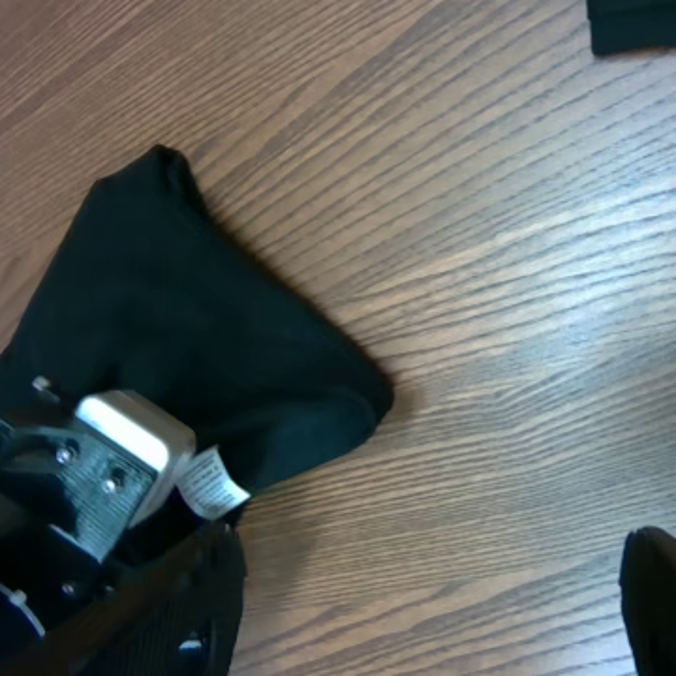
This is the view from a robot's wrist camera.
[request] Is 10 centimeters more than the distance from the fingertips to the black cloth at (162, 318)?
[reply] nope
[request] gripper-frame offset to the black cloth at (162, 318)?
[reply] 16.3 centimeters left, 7.1 centimeters down and 26.4 centimeters forward
